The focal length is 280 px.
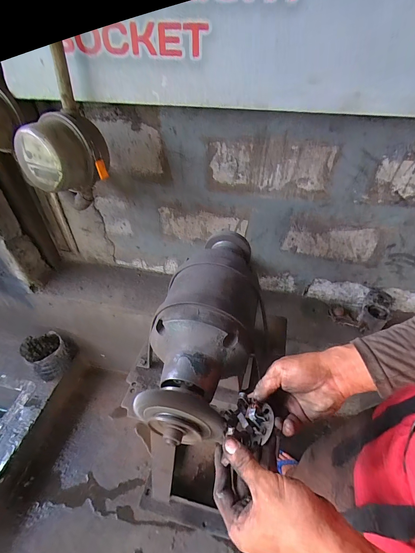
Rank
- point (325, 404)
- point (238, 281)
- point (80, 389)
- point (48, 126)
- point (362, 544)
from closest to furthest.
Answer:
point (362, 544)
point (325, 404)
point (238, 281)
point (48, 126)
point (80, 389)

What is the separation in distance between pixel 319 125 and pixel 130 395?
764 millimetres

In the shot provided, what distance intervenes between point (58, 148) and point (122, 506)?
1.200 m

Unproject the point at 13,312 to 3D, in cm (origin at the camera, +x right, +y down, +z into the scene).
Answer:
(-86.8, 16.0, 124.4)

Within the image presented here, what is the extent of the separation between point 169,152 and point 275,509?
81.8 cm

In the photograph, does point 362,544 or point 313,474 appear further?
point 313,474

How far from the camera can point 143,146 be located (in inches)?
31.79

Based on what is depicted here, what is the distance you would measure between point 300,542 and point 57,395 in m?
1.291

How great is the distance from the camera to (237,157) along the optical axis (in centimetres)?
78.7

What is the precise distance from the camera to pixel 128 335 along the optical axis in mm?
1162

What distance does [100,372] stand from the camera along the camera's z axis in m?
1.418

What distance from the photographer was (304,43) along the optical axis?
428mm

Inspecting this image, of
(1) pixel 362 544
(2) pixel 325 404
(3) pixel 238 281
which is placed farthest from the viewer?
(3) pixel 238 281

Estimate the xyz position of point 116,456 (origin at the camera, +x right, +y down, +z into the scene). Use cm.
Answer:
(-37.8, 75.0, 115.5)

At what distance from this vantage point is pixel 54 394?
1.231 meters

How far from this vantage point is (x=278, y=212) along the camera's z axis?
2.873ft

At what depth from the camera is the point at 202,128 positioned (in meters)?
0.728

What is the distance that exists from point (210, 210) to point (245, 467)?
29.49 inches

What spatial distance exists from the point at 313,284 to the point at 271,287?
0.510ft

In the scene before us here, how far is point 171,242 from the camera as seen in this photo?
3.411 ft

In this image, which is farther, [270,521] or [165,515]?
[165,515]

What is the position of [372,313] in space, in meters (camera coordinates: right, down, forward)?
(0.536, 0.119, 0.901)

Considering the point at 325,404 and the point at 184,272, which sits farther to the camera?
the point at 184,272
